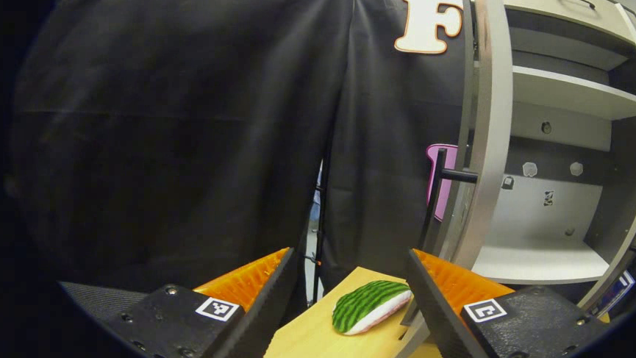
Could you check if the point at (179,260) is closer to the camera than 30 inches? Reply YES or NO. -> YES
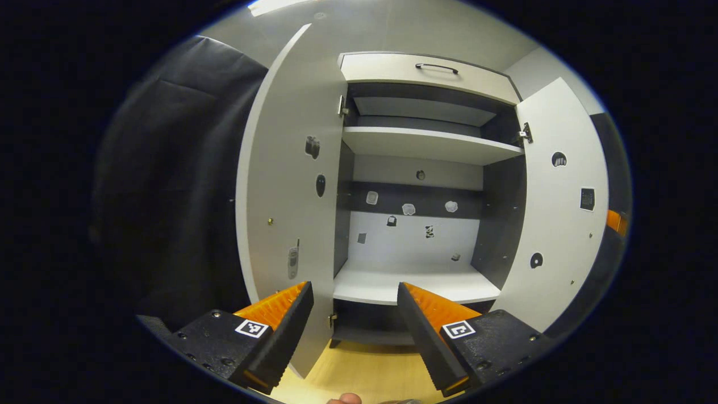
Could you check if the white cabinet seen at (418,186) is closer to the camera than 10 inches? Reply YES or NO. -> NO
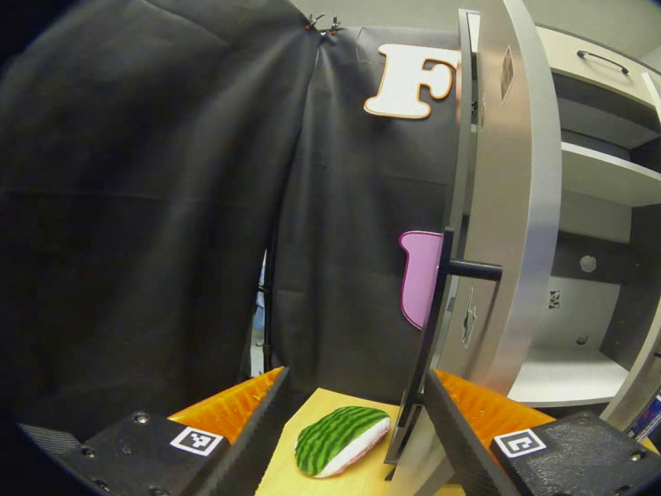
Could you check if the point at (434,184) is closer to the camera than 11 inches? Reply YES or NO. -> NO
